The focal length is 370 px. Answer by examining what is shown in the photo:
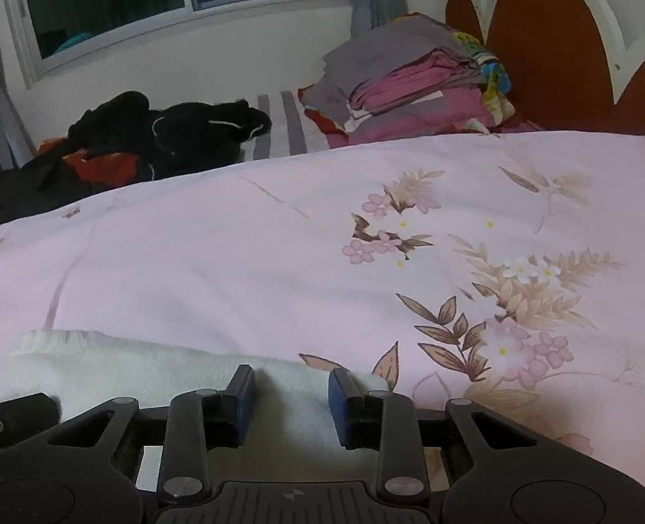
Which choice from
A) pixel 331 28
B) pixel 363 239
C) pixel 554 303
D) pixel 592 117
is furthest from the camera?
pixel 331 28

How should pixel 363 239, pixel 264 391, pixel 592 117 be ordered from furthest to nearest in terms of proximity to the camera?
pixel 592 117 > pixel 363 239 > pixel 264 391

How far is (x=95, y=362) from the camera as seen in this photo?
13.4 centimetres

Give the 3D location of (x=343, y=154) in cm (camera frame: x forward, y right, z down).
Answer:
(32.3, 1.9, -9.5)

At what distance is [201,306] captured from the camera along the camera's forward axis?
0.204m

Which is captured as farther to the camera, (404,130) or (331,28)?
(331,28)

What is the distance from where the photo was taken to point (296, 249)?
9.27 inches

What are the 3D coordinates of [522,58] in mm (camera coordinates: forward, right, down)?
(979, 670, -674)

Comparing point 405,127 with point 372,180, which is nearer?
point 372,180

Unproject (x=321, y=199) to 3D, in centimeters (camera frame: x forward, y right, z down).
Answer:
(27.4, 0.0, -4.6)

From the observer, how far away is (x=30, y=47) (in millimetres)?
1199

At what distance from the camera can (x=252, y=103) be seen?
4.895 ft

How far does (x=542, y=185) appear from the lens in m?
0.277

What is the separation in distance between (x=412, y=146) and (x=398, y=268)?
0.539 feet

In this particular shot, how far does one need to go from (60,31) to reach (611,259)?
210.6cm

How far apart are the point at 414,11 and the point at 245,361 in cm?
181.1

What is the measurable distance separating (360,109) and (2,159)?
171.5 cm

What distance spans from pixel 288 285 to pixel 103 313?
4.64 inches

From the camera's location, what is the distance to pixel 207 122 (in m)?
1.001

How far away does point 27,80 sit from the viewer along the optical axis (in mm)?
1276

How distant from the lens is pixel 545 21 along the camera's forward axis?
0.802m

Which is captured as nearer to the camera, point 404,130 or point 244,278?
point 244,278

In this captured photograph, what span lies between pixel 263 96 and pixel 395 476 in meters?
1.700
